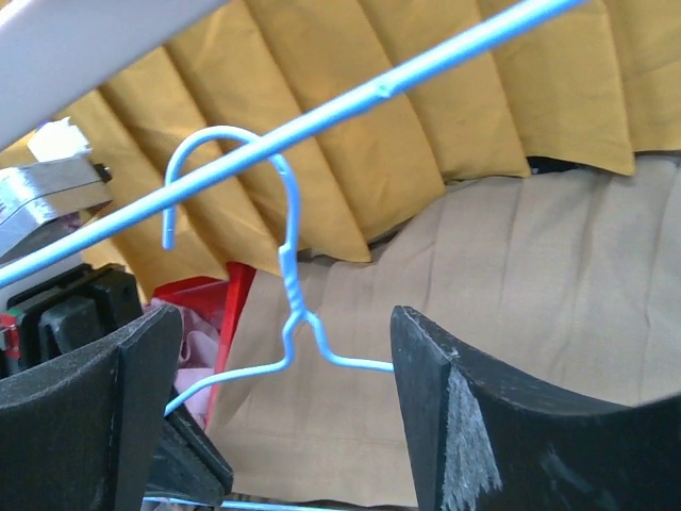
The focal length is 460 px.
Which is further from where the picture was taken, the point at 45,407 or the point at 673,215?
the point at 673,215

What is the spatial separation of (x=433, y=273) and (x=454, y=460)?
280mm

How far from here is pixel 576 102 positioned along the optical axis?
29.8 cm

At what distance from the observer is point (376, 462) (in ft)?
0.936

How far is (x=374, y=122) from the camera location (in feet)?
1.032

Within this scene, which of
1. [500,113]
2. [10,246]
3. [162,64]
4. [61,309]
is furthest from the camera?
[500,113]

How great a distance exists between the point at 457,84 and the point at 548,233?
12.5cm

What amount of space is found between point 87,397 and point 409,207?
323mm

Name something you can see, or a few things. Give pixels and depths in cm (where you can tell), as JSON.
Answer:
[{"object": "thin blue wire hanger", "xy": [286, 250]}, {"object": "tan skirt", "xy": [515, 319], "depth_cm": 33.2}]

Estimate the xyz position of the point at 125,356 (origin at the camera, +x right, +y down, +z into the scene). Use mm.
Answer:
(-49, 23, 101)

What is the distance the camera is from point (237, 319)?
426 millimetres

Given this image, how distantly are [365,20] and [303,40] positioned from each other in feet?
0.118

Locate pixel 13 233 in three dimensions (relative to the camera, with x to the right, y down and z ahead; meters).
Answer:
(-0.122, -0.008, 0.162)

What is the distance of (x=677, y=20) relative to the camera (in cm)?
24.9

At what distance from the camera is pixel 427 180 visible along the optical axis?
14.26 inches

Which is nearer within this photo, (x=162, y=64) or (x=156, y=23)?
(x=156, y=23)

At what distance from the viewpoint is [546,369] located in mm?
311

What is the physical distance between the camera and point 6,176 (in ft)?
0.520
